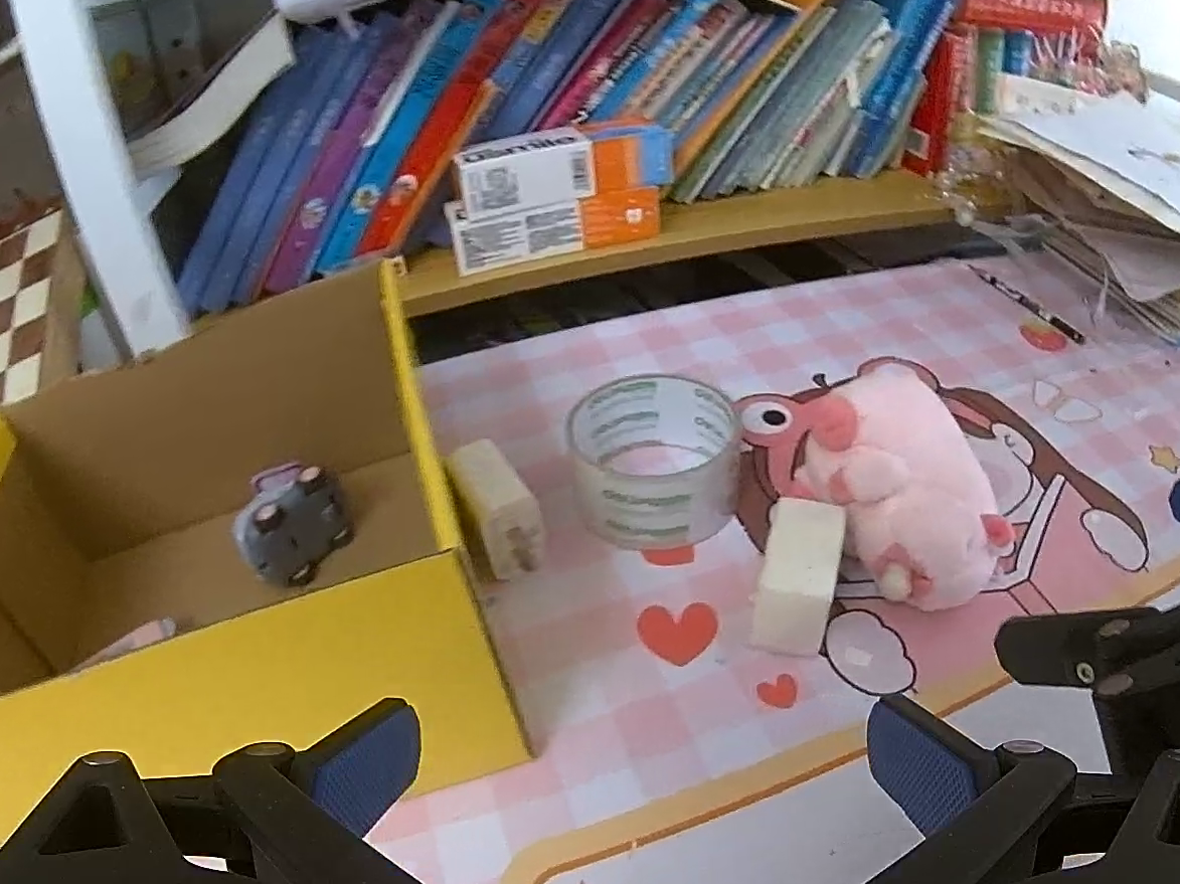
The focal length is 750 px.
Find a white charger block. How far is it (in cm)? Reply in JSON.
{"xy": [499, 510], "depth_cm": 31.6}
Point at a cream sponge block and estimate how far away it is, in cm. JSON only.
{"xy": [798, 575], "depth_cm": 28.3}
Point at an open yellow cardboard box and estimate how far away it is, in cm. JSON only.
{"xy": [172, 696], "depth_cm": 18.4}
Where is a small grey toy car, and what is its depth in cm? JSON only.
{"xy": [293, 525], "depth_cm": 32.8}
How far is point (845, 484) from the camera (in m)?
0.301
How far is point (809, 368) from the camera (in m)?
0.454
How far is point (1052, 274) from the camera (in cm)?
54.8
